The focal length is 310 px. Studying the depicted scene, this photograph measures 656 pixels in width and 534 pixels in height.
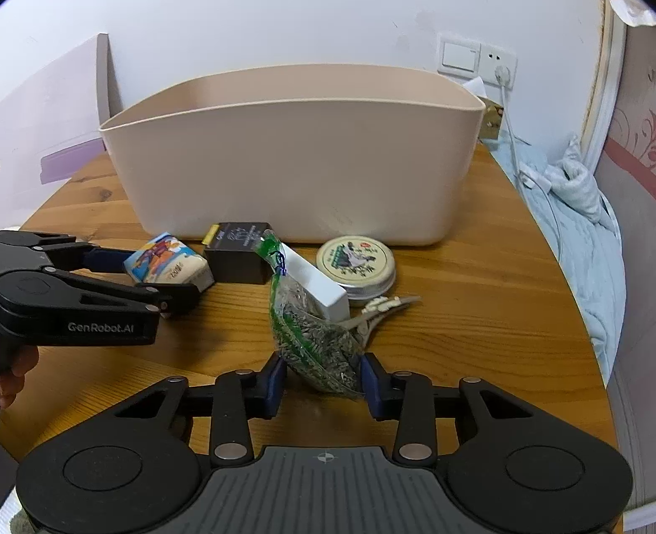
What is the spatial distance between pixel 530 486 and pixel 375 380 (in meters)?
0.065

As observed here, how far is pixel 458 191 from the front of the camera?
21.0cm

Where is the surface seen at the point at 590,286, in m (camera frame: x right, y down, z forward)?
(0.387, 0.019, 0.340)

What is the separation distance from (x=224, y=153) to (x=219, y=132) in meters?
0.016

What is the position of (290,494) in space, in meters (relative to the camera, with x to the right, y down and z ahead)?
(-0.006, 0.039, 0.043)

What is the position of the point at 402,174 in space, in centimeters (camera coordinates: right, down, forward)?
(4.7, -5.9, 19.0)

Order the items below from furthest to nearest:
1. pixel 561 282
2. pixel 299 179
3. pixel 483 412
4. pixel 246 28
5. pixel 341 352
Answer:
pixel 246 28 > pixel 561 282 > pixel 299 179 > pixel 341 352 > pixel 483 412

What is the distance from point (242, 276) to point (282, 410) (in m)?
0.101

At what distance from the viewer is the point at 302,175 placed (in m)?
0.194

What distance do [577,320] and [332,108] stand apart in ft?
0.781

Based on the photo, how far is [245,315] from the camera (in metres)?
0.202

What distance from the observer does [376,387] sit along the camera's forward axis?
96 mm

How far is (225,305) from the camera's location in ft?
0.685

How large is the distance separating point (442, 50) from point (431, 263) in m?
0.536

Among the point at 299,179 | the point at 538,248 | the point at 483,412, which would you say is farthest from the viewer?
the point at 538,248

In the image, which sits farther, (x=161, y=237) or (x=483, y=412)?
(x=161, y=237)

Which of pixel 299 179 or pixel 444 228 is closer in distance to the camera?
pixel 299 179

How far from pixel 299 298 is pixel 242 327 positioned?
8.0 cm

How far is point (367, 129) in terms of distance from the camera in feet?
0.550

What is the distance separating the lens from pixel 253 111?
0.525 feet

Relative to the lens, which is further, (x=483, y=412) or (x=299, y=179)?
(x=299, y=179)

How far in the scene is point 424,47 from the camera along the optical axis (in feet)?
1.651

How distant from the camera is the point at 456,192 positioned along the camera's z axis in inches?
8.20
